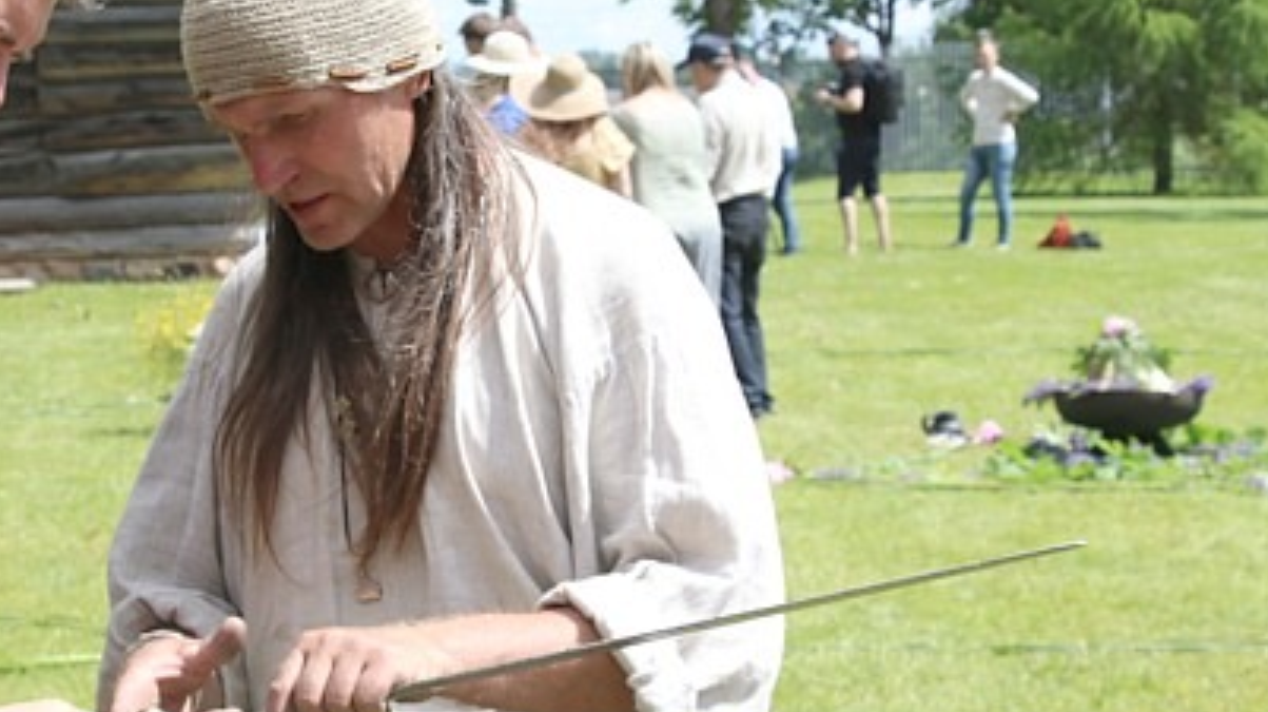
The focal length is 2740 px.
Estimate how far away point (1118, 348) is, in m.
10.750
